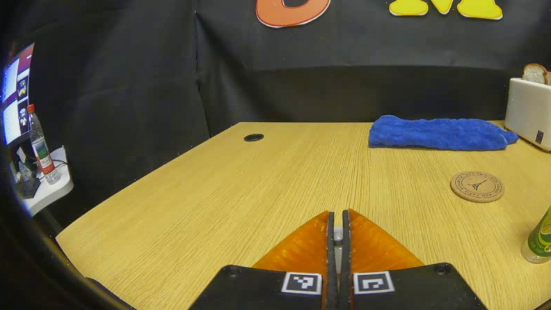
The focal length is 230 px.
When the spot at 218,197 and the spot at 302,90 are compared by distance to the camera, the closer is the spot at 218,197.
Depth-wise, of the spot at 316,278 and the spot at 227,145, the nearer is the spot at 316,278.
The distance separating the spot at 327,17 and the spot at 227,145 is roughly 515 mm.
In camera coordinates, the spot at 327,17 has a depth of 533 mm.
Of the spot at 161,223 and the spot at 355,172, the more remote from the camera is the spot at 355,172.
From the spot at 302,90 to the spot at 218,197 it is 478 mm.
